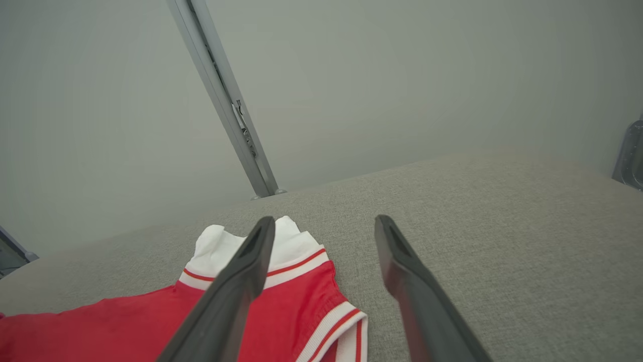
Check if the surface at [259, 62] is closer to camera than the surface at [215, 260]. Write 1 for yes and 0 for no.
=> 0
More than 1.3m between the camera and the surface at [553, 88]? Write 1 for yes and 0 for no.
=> 0
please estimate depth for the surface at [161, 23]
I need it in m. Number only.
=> 0.521
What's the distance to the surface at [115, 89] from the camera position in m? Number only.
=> 0.588
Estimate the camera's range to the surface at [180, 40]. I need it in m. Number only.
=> 0.538
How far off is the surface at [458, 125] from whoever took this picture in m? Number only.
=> 0.614
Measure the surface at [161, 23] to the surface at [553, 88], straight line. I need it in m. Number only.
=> 0.900
